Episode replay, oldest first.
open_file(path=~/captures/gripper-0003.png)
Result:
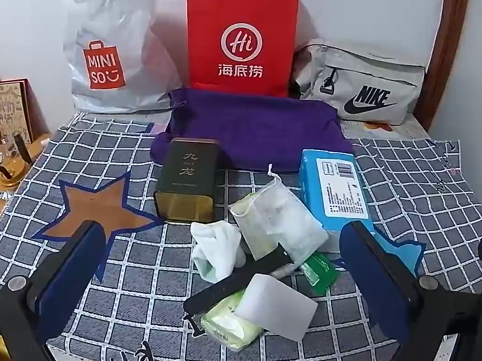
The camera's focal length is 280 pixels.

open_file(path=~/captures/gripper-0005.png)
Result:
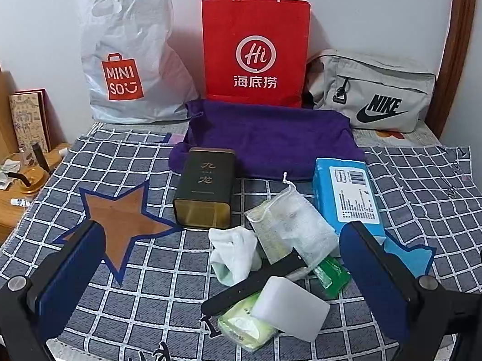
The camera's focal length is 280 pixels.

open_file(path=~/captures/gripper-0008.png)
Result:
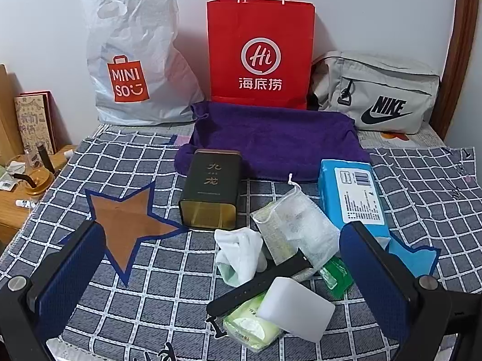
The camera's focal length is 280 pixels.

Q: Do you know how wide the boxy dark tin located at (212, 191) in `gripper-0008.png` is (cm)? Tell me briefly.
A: About 7.8 centimeters across.
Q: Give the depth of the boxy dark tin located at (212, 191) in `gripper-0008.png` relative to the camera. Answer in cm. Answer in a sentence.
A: That's 37.9 centimeters.
